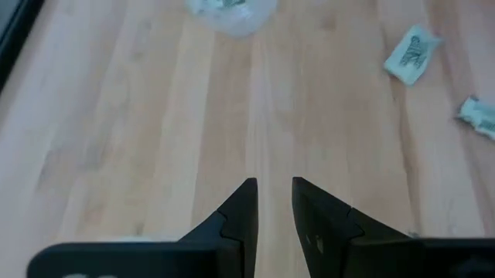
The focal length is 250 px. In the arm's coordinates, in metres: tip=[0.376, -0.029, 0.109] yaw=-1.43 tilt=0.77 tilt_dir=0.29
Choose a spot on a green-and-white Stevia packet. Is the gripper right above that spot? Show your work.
Green-and-white Stevia packet: at (406, 64)
Going straight down, the gripper lands at: (281, 216)
Offset right in the picture ≈ 0.126 m
Offset up in the picture ≈ 0.135 m
Picture right, in the arm's axes = (cos(yaw), sin(yaw)) = (cos(-1.43), sin(-1.43)) = (0.140, -0.990)
Picture up, in the arm's axes = (-sin(yaw), cos(yaw)) = (0.990, 0.140)
Move = offset right * picture right + offset up * picture up = 0.126 * (0.140, -0.990) + 0.135 * (0.990, 0.140) = (0.151, -0.106) m
New position = tip + move = (0.376, -0.029) + (0.151, -0.106) = (0.527, -0.135) m
Distance to move = sqrt(0.151^2 + (-0.106)^2) = 0.184 m
Lined up (within 0.02 m)? 0.184 >= 0.02, so no
